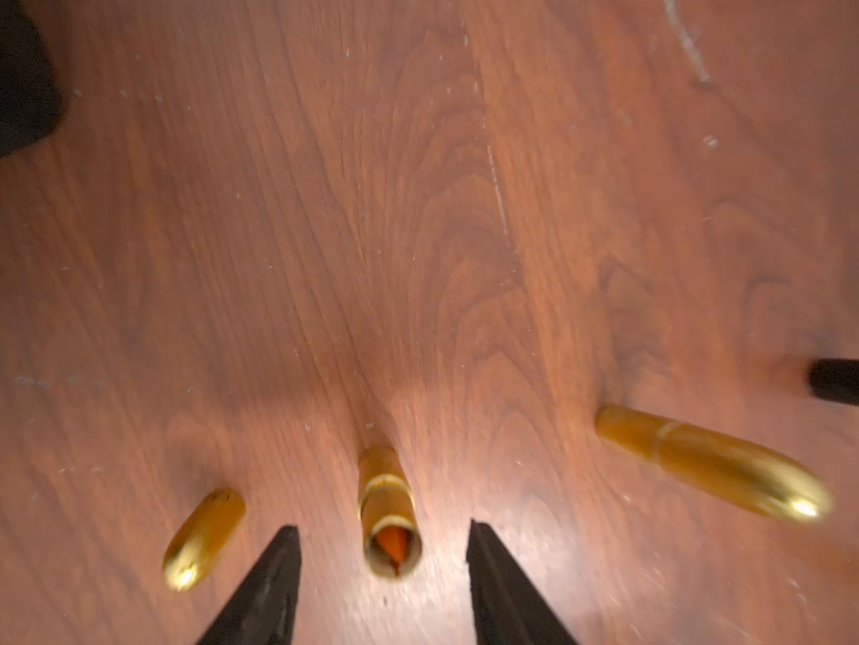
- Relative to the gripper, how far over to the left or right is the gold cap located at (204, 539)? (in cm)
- Left by 6.4 cm.
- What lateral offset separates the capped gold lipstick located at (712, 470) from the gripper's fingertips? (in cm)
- Right by 10.5 cm.
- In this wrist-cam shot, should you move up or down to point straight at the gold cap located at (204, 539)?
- Down.
